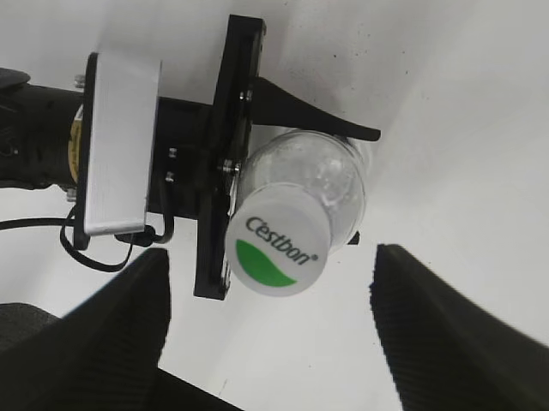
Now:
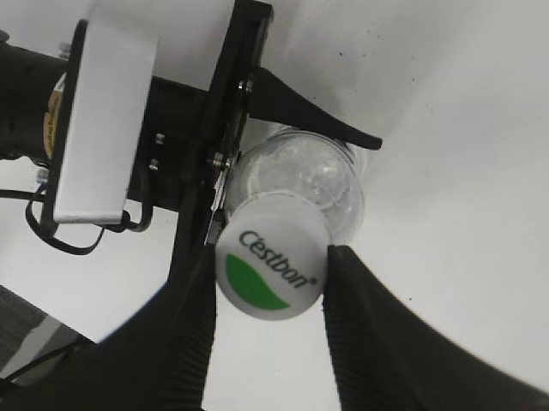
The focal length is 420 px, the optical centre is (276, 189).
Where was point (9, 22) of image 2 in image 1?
[29, 65]
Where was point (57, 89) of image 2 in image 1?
[77, 118]
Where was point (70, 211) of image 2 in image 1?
[99, 223]
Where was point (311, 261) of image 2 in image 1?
[311, 240]
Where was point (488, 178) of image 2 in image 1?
[491, 157]
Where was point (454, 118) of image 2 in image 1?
[450, 104]
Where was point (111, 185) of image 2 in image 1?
[132, 196]
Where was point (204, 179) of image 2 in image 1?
[217, 186]
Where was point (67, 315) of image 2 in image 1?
hidden
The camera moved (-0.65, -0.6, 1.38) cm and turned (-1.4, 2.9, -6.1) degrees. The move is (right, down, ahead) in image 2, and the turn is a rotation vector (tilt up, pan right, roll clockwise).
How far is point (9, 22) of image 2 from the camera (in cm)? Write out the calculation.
Match in image 1: (29, 65)
Lens distortion: small
Without the rotation = (29, 65) rotated by (1.4, -2.9, 6.1) degrees = (13, 22)
Shift in x = 13 − 9 = 4 px, too small to triangulate
Depth by eye ≈ 29.4 cm
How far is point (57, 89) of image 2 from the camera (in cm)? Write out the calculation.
Match in image 1: (77, 118)
Lens distortion: small
Without the rotation = (77, 118) rotated by (1.4, -2.9, 6.1) degrees = (59, 83)
Shift in y = 83 − 89 = -6 px, too small to triangulate
Depth by eye ≈ 20.2 cm
